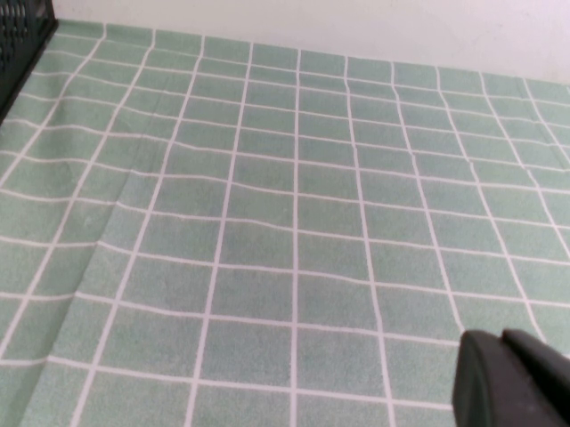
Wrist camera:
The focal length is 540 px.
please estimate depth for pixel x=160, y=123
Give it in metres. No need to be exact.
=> approx. 0.47 metres
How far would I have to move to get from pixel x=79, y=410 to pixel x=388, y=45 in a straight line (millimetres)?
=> approx. 528 millimetres
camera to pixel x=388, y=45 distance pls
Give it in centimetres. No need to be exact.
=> approx. 64 centimetres
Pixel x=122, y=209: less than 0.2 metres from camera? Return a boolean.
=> false
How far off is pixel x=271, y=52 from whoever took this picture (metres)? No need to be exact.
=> approx. 0.61 metres
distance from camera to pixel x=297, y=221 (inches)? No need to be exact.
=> approx. 16 inches
